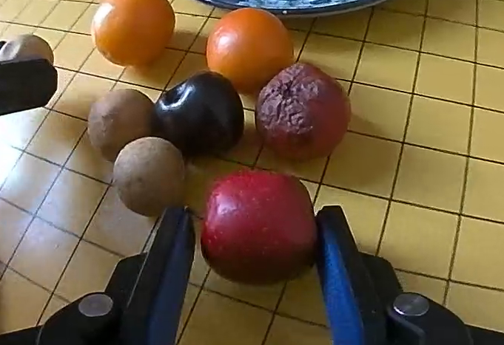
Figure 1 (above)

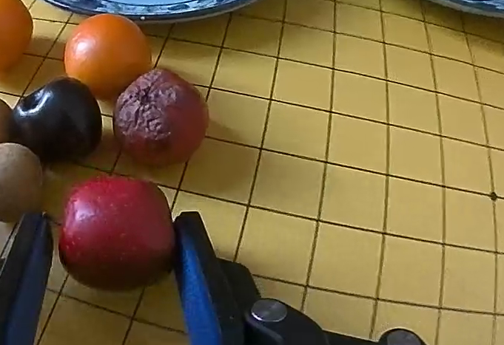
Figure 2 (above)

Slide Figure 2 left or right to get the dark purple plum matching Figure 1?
Right.
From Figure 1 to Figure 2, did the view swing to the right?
Yes.
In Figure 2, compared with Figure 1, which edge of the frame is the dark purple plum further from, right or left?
Right.
